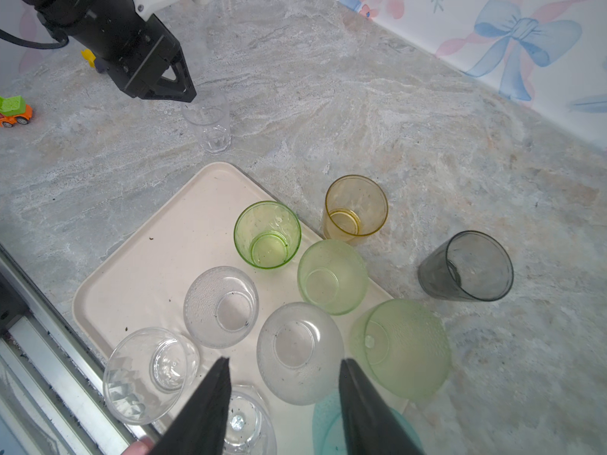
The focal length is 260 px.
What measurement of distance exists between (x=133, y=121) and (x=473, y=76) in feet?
2.088

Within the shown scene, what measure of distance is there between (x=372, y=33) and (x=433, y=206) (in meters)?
0.359

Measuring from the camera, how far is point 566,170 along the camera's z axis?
452mm

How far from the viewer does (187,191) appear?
363mm

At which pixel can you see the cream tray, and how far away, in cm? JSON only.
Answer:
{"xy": [145, 276], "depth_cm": 32.1}

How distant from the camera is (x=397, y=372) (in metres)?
0.226

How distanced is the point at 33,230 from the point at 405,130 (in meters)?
0.580

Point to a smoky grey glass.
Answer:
(464,267)

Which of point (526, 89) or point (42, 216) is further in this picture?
point (526, 89)

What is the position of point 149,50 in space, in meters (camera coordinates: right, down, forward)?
(-0.139, -0.149, 0.220)

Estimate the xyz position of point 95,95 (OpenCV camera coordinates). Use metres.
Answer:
(-0.355, -0.211, 0.409)

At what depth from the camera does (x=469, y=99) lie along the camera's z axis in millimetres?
486

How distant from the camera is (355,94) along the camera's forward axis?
0.465m

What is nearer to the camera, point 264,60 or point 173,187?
point 173,187

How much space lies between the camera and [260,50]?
480mm

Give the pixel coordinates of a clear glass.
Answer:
(210, 126)

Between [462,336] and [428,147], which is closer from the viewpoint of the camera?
[462,336]

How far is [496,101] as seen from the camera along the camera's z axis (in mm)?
490

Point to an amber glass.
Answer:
(354,208)

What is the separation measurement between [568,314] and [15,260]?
2.431ft

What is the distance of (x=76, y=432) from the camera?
0.264 m
